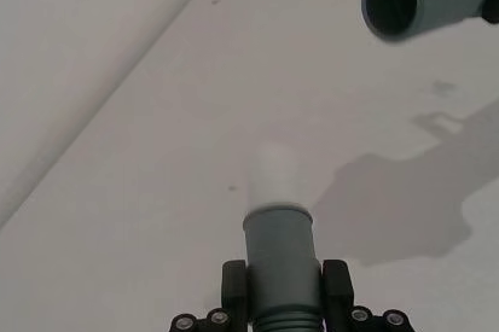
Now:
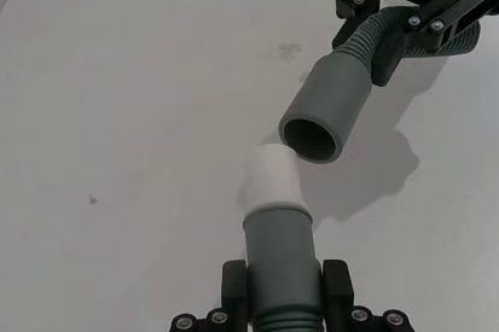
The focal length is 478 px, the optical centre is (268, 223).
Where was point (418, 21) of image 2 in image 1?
moved
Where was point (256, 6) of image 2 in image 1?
[417, 45]
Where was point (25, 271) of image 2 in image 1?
[177, 238]
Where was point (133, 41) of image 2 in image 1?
[297, 59]
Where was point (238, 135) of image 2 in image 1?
[386, 158]
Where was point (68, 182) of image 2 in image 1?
[224, 171]
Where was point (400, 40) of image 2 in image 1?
moved
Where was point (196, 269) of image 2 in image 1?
hidden
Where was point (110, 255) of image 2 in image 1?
hidden
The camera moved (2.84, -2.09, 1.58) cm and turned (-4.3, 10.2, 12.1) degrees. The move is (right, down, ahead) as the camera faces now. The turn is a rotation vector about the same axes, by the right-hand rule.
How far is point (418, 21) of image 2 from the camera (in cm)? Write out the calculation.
Match in image 1: it moved, so can't triangulate
Depth by eye ≈ 19.5 cm
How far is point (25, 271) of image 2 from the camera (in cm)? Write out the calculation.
Match in image 1: (177, 238)
Lens distortion: small
Without the rotation = (177, 238) rotated by (4.3, -10.2, -12.1) degrees = (87, 231)
Shift in x = 87 - 25 = 62 px
Pixels from centre = 87 - 268 = -181 px
Depth = (focal length * move right - pixels from centre * move ahead) / shift = (478 * 2.84 - (-181) * 1.58) / 62 = (1357.52 - (-285.98)) / 62 = 1643.5 / 62 = 26.5 cm
